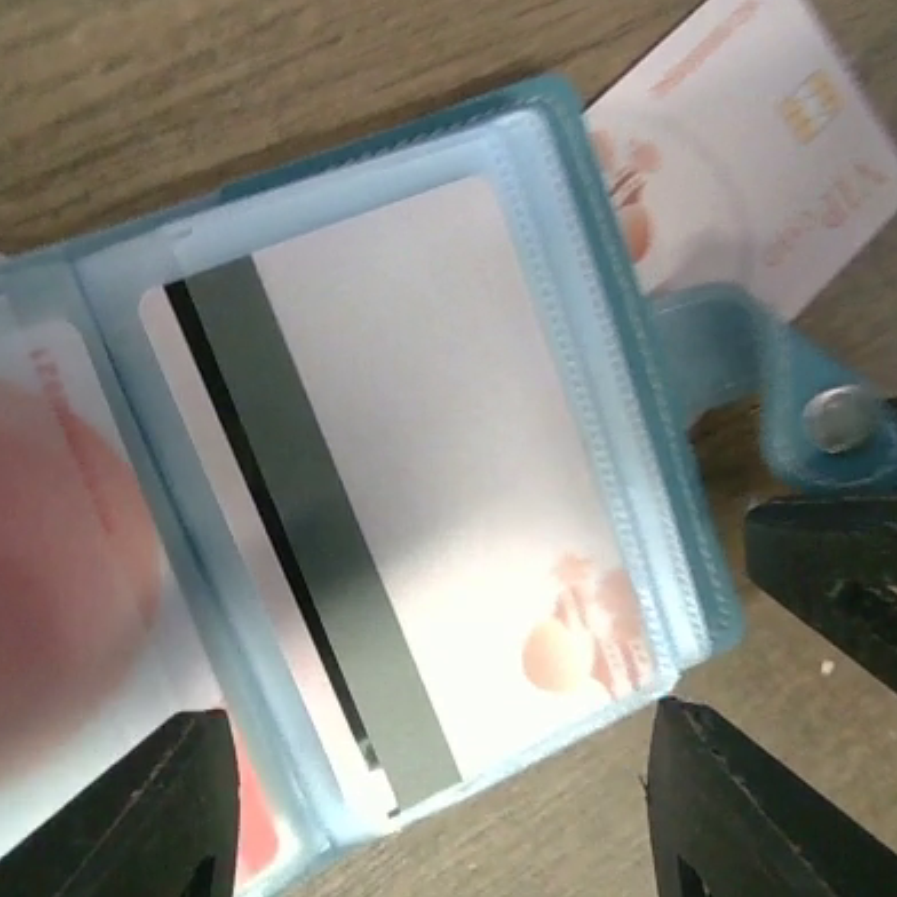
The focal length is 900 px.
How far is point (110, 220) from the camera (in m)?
0.129
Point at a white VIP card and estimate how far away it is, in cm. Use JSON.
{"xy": [747, 156], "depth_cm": 16.0}
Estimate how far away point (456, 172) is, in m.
0.132
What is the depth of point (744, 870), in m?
0.068
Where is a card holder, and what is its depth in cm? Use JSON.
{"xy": [310, 449], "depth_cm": 12.7}
